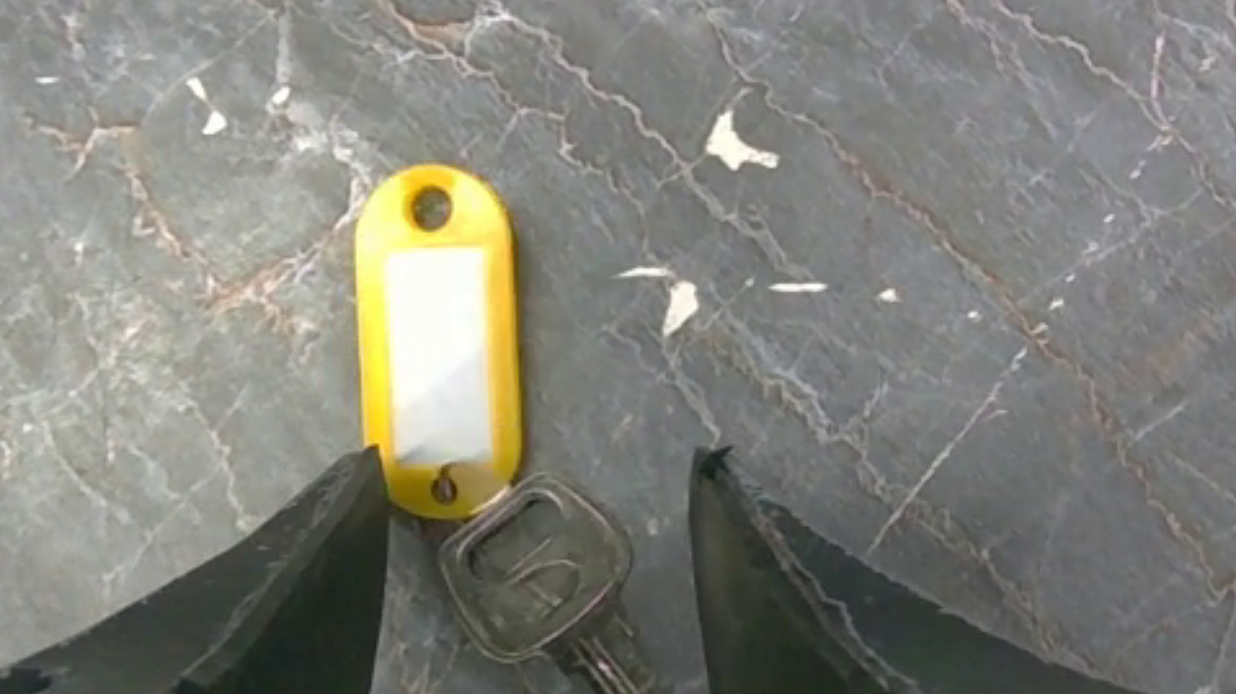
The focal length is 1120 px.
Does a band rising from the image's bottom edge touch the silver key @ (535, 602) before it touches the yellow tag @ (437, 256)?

yes

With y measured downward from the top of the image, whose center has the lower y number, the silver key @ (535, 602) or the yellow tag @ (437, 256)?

the yellow tag

